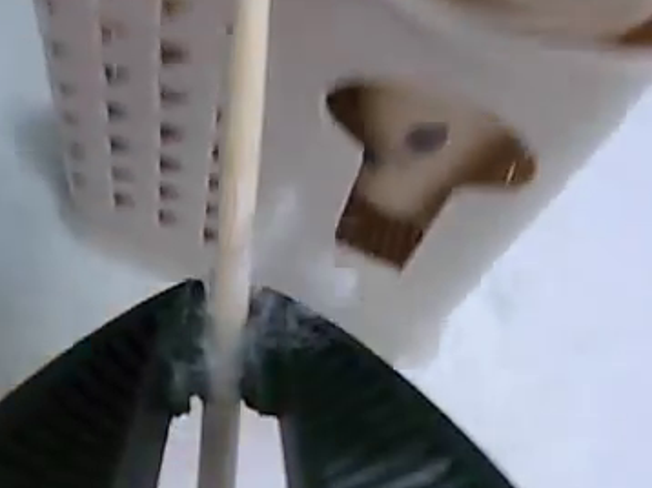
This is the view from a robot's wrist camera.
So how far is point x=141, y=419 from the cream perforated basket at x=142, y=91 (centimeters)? 11.0 centimeters.
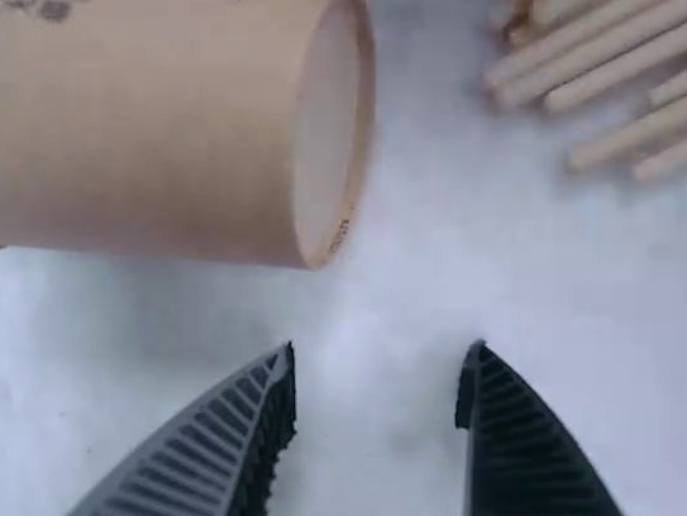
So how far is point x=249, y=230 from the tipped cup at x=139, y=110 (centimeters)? 2.7 centimeters.
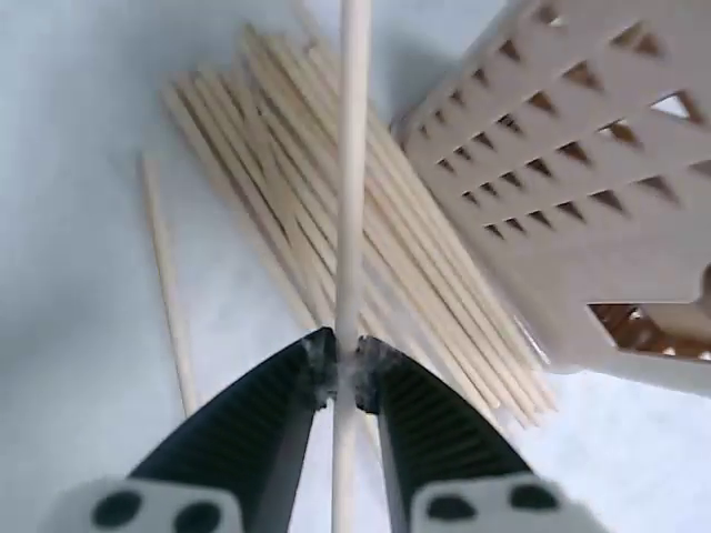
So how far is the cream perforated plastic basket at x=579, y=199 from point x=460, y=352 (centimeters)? 9.9 centimeters.
